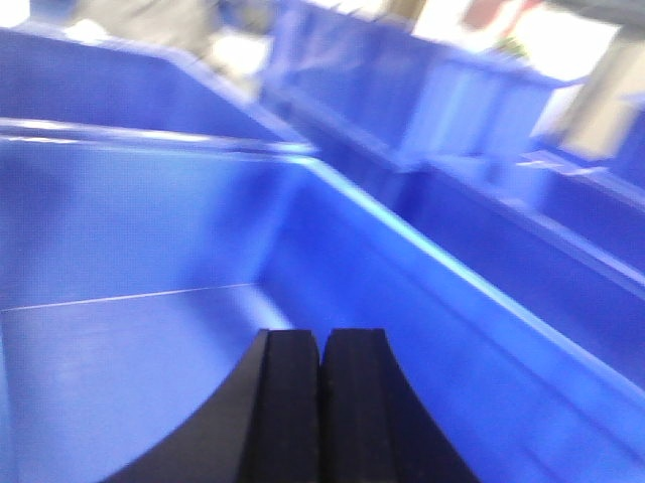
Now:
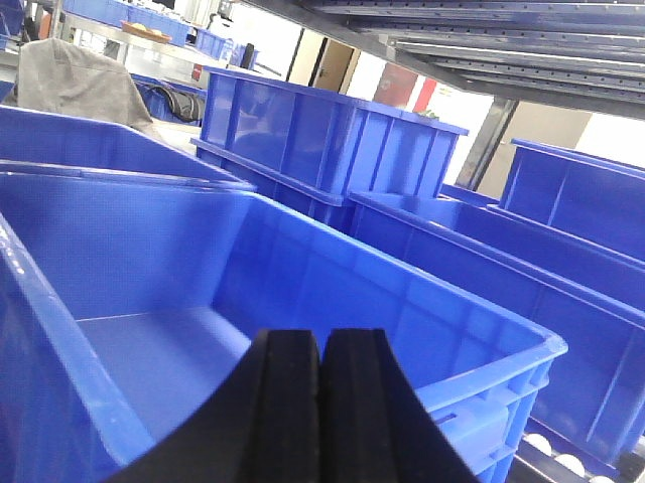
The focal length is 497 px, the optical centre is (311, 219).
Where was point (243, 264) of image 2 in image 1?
[292, 244]
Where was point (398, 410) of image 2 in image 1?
on the gripper
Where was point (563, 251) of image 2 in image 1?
out of view
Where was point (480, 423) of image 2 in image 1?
out of view
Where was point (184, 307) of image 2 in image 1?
[225, 285]
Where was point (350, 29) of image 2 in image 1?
out of view
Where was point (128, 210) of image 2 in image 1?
[162, 181]
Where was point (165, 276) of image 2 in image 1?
[204, 253]
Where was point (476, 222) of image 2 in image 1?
[566, 194]
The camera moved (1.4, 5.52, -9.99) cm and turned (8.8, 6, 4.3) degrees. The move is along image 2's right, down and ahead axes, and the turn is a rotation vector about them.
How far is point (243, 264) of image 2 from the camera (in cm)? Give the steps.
Same point in image 1: (292, 244)
Lens distortion: small
Without the rotation = (292, 244) rotated by (-8.8, -6, -4.3) degrees = (243, 326)
Shift in y = 326 - 264 = 62 px
Pixels from centre = 326 - 219 = 107 px
Depth = (focal length * move down - pixels from centre * move ahead) / shift = (497 * 5.52 - 107 * (-9.99)) / 62 = (2743.44 - (-1068.93)) / 62 = 3812.37 / 62 = 61.5 cm
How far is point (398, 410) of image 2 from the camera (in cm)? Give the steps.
Same point in image 1: it moves with the camera, so can't triangulate
Depth ~ 8.3 cm
